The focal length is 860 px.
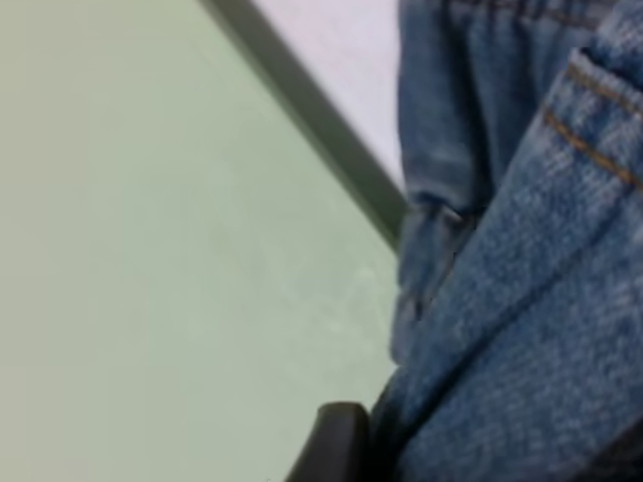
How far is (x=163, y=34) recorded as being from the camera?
0.837 feet

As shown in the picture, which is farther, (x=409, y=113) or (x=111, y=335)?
(x=111, y=335)

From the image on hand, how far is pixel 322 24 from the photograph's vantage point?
0.23 m

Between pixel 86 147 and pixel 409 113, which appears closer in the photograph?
pixel 409 113

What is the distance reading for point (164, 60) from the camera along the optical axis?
0.26m

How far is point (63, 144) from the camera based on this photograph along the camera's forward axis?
0.28 meters

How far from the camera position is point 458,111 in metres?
0.21

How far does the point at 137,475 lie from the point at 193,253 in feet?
0.24

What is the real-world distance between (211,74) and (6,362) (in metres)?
0.12

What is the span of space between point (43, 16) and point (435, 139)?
0.14m

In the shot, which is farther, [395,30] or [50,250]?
[50,250]

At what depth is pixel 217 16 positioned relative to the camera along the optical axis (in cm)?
24.7

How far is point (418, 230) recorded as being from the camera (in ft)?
0.73

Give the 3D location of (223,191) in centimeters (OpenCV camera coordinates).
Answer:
(-2.8, -1.4, 25.1)

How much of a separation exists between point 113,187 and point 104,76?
0.03m

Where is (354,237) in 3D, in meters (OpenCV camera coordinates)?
(0.009, -0.001, 0.234)

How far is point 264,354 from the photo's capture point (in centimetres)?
25.0

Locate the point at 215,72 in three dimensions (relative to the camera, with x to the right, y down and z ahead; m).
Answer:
(-0.030, -0.048, 0.248)

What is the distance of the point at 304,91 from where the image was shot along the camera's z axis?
239 millimetres

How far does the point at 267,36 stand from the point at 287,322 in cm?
8.0
